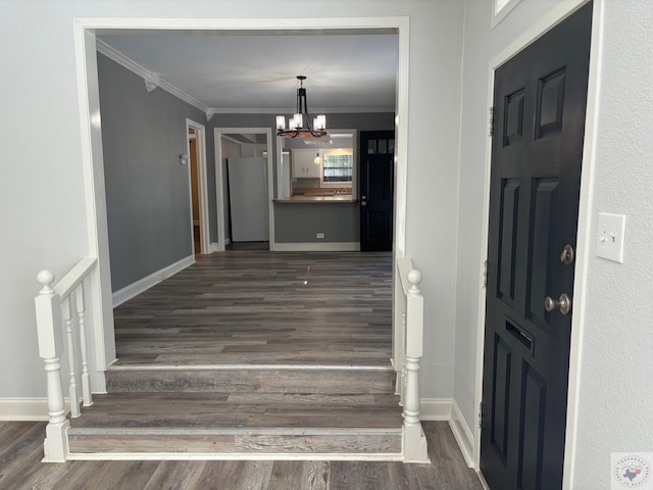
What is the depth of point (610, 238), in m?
1.118
